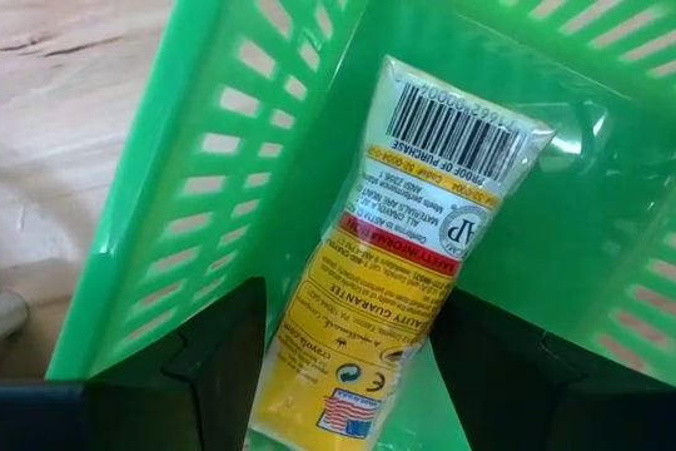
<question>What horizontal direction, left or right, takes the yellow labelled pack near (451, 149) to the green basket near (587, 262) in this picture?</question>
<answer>Right.</answer>
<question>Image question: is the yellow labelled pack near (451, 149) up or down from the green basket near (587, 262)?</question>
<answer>Up.</answer>
